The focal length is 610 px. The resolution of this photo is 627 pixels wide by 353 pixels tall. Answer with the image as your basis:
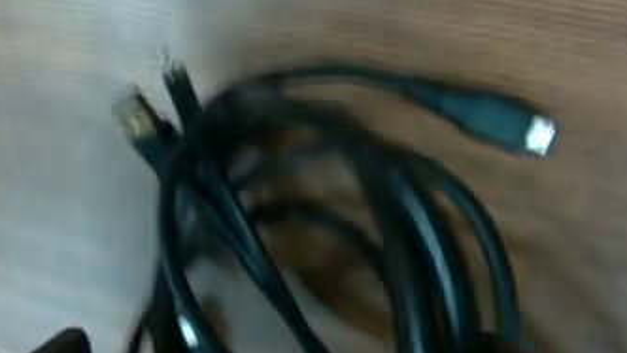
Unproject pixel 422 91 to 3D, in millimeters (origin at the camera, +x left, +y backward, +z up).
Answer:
(-34, -191, 27)

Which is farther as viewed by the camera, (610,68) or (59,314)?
(59,314)

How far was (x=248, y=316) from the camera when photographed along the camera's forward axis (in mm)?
230

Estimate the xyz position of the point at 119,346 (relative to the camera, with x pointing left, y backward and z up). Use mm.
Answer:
(79, -250, -69)

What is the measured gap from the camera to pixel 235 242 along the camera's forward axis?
0.673ft

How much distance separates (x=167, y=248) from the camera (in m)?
0.195

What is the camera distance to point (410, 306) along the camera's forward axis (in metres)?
0.133

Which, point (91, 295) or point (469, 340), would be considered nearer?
point (469, 340)

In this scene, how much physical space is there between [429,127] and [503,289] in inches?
2.09

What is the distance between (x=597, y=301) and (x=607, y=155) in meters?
0.045

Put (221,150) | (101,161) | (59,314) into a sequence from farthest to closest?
(59,314) > (101,161) > (221,150)

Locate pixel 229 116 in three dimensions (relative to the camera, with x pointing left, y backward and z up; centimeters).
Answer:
(2.8, -19.9, 2.0)

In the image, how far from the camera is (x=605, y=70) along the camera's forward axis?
177mm

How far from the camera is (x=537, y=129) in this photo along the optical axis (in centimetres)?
18.5

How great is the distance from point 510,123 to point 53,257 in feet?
0.605

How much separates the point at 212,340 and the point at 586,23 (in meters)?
0.145

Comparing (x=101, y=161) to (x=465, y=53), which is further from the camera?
(x=101, y=161)

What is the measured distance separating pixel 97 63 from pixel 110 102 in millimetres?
16

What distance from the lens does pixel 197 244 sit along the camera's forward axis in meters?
0.228

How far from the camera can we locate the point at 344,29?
0.638 ft

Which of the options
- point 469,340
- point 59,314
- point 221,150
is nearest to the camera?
point 469,340

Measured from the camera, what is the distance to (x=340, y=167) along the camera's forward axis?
206mm
